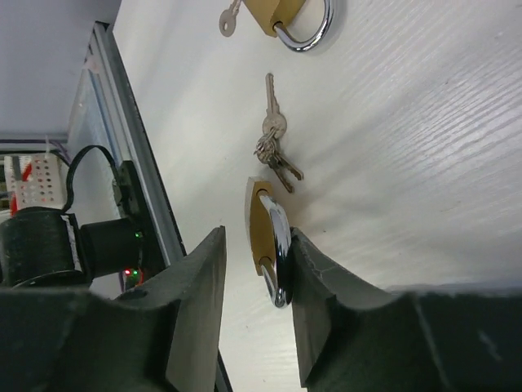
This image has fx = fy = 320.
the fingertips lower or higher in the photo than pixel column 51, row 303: higher
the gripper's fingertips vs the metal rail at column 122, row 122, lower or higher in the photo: lower
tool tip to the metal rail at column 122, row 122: 33.5 cm
